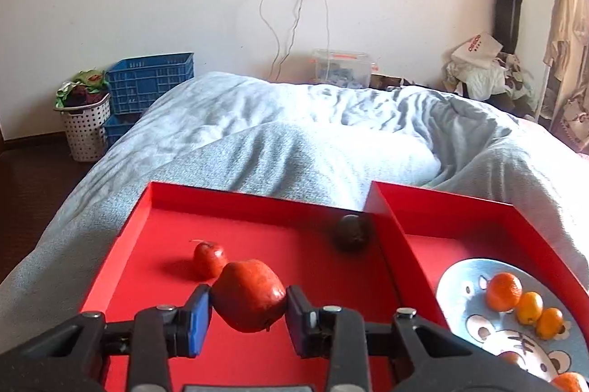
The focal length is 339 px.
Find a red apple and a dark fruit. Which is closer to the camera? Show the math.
Red apple: pixel (249, 301), depth ≈ 13.2 cm
Dark fruit: pixel (352, 233), depth ≈ 33.4 cm
Compare the depths: 13.2 < 33.4
Closer to the camera: red apple
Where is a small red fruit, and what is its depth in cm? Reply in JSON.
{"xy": [208, 258], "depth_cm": 28.2}
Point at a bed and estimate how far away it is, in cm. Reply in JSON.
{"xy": [295, 148], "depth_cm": 43.2}
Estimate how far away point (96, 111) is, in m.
1.591
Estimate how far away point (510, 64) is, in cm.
163.6
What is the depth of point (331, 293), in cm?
29.7
